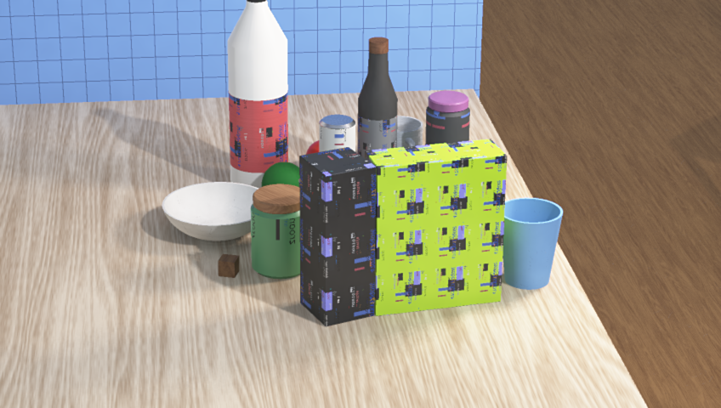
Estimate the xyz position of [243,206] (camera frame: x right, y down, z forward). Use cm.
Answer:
(-17.1, 0.3, 252.9)

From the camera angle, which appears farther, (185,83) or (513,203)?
(185,83)

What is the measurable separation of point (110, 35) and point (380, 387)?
1.096 m

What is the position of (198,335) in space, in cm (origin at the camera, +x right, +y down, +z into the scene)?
(-20.5, 16.6, 219.3)

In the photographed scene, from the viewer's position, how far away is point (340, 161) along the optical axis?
217.5 cm

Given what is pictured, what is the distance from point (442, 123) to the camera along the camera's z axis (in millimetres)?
2569

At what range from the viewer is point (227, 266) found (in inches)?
92.21

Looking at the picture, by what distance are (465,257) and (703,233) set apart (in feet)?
6.092

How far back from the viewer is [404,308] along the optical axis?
7.387 ft

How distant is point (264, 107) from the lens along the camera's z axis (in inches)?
100.24

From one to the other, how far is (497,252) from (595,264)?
63.24 inches

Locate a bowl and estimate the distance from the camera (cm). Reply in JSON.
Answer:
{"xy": [211, 210], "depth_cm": 253.1}

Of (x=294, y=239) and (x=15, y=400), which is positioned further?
(x=294, y=239)

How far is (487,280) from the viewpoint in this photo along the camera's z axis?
2.269 meters

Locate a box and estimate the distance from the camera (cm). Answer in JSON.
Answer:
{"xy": [438, 225], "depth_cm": 221.7}

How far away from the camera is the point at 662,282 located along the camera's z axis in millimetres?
3744

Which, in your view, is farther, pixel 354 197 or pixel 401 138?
pixel 401 138

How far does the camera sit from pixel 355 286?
7.267 feet

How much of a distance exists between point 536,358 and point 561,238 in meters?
1.827
